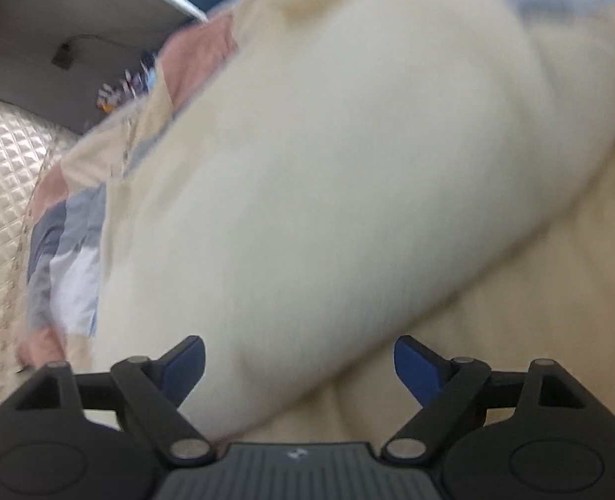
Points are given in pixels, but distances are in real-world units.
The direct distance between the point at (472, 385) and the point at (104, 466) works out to 0.08 m.
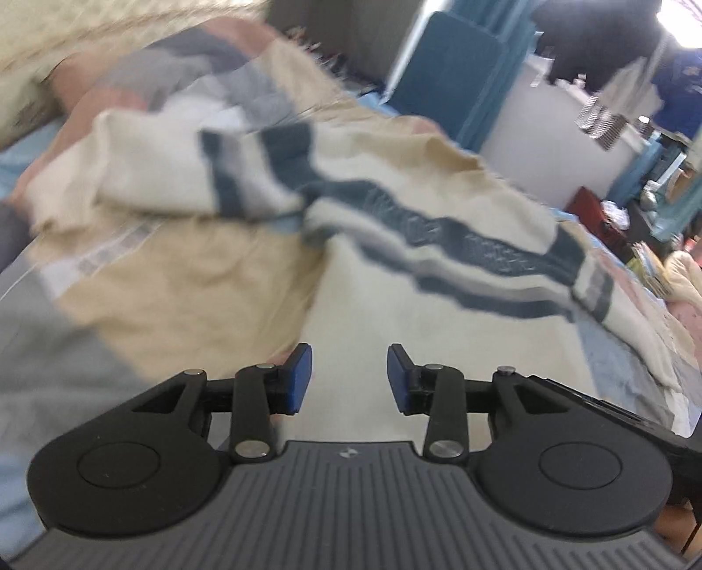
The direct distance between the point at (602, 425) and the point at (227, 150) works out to 0.46 m.
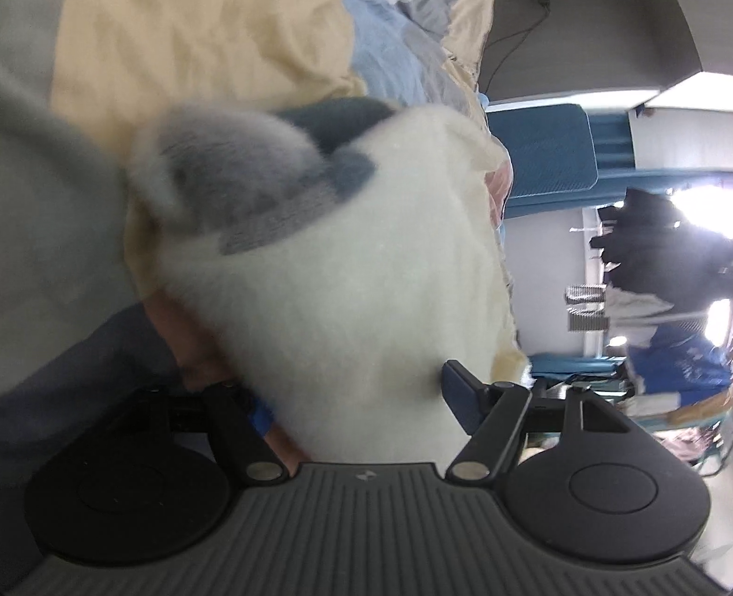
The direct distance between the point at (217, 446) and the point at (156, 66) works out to 0.12 m.
